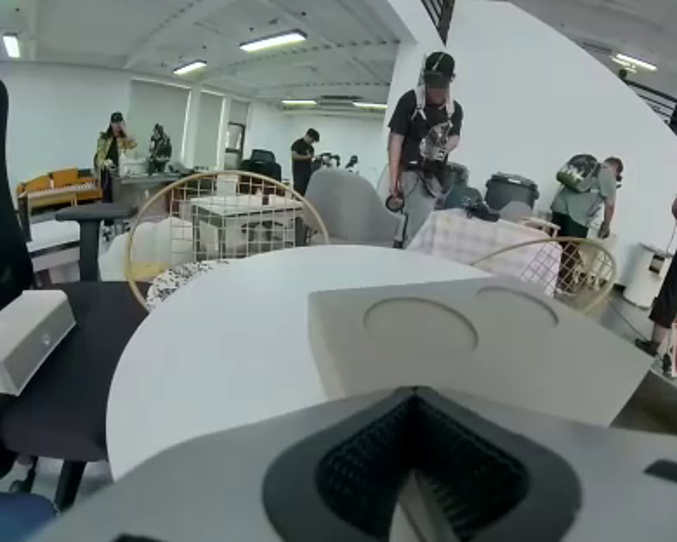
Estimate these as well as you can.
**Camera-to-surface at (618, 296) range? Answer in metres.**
2.1m

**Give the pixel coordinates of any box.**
(467, 350)

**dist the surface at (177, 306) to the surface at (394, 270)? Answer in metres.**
0.3m

